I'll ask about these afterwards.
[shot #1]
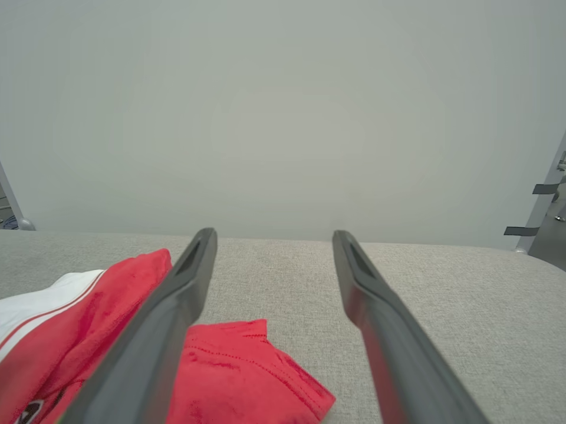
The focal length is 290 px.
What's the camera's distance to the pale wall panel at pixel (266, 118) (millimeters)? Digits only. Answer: 541
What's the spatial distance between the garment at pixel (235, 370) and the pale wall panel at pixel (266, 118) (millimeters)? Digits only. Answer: 461
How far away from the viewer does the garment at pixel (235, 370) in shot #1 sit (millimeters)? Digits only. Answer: 166
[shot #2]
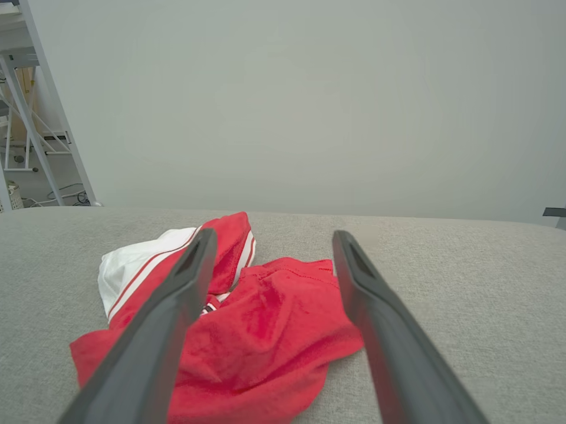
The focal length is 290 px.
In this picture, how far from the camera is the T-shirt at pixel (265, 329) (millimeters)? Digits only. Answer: 196
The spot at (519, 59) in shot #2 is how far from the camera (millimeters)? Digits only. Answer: 508
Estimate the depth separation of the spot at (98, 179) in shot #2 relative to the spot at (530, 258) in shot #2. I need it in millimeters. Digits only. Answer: 439
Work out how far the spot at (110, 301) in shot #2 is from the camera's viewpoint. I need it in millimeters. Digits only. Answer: 282
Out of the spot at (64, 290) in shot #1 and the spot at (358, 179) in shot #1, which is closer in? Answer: spot at (64, 290) in shot #1
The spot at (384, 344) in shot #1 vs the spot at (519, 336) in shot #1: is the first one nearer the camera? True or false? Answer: true
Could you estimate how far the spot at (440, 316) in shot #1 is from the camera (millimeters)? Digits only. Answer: 283
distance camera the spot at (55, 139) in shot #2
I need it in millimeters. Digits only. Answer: 2609
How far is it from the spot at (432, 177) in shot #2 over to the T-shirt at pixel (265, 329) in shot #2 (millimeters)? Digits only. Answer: 569
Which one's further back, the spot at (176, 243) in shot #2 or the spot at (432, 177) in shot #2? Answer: spot at (432, 177) in shot #2
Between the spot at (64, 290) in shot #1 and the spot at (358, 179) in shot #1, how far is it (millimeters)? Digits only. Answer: 504
